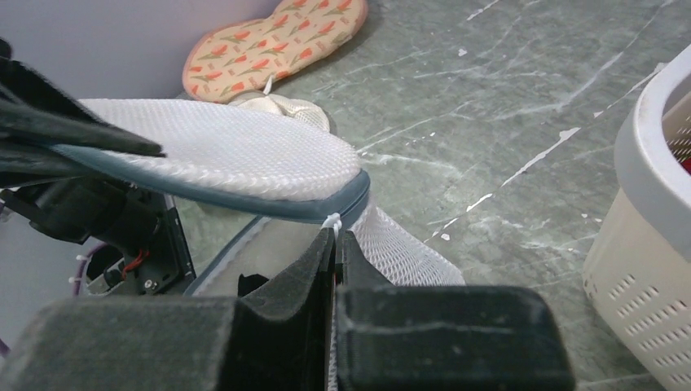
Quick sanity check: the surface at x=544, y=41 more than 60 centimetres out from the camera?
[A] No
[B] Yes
[A]
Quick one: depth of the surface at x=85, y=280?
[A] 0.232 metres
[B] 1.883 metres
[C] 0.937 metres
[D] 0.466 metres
[D]
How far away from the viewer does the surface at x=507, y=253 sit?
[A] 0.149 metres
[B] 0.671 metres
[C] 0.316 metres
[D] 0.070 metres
[C]
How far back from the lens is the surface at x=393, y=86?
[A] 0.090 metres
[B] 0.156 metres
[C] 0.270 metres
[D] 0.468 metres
[D]
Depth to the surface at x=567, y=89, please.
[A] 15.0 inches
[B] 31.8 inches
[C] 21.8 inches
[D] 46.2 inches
[A]
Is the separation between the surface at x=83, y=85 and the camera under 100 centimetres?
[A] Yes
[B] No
[A]
